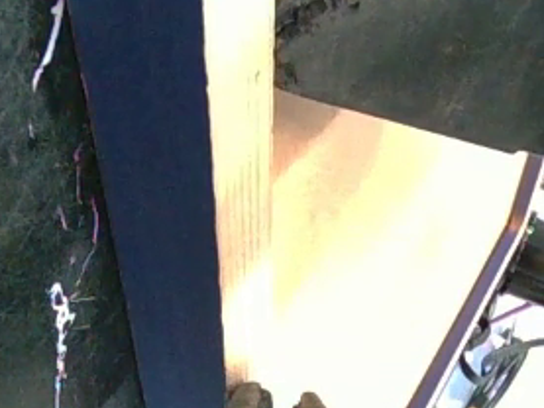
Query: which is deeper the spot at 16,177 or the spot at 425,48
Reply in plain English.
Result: The spot at 425,48, by depth.
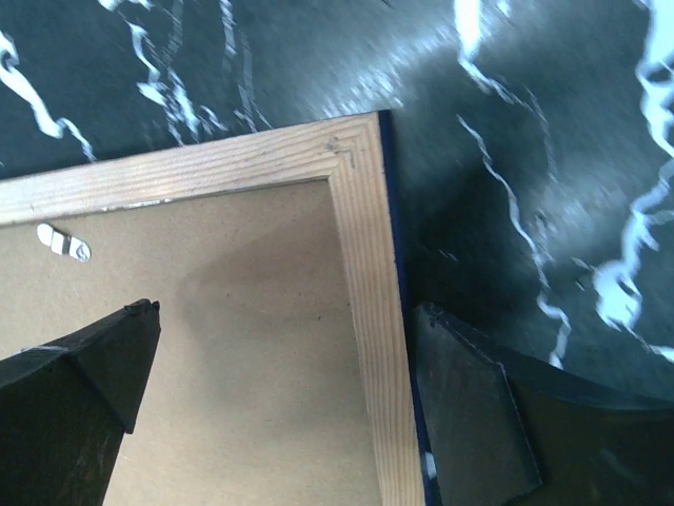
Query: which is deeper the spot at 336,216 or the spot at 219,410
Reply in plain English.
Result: The spot at 219,410, by depth.
